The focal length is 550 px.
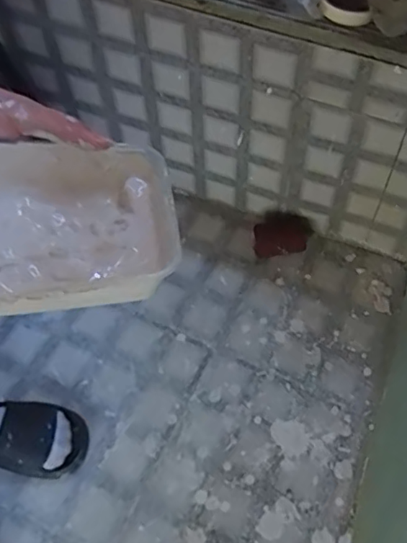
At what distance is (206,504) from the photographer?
100.5cm

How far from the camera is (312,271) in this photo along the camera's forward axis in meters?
1.202

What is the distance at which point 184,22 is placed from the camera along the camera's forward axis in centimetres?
88.0

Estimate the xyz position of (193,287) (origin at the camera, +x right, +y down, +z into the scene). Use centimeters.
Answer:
(-1.4, 3.0, 119.6)

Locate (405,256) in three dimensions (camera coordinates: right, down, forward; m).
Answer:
(0.447, -0.034, 1.160)

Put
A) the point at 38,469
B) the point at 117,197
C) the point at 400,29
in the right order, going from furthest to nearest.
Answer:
the point at 38,469, the point at 400,29, the point at 117,197

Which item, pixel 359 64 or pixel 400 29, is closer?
pixel 400 29

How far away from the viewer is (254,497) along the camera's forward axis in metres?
1.006

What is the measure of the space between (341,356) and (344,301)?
0.121 metres

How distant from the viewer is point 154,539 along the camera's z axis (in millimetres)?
989

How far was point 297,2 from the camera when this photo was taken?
0.786m

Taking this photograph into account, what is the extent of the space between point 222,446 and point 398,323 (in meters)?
0.424

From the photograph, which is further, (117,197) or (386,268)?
(386,268)

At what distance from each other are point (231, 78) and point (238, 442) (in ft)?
2.163

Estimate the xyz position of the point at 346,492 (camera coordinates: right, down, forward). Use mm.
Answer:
(260, 389, 992)

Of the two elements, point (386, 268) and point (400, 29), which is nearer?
point (400, 29)

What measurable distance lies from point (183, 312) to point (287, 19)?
61.8cm

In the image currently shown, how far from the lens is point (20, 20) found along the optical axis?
1.016 meters

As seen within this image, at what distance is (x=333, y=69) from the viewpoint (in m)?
0.825

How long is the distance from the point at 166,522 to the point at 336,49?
83.2 cm

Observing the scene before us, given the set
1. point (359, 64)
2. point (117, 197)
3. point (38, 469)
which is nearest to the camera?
point (117, 197)

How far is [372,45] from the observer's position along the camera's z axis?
30.64 inches

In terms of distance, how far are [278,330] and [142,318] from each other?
0.915 feet
